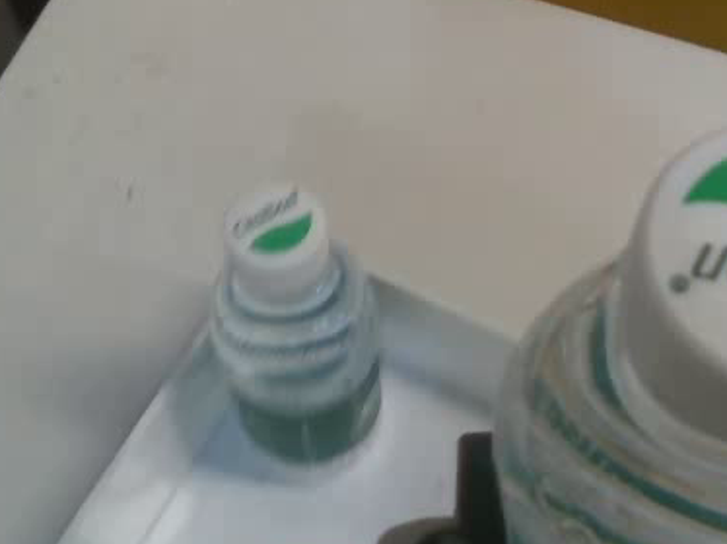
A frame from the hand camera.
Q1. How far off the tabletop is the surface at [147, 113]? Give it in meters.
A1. about 0.000 meters

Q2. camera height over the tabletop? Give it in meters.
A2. about 0.511 meters

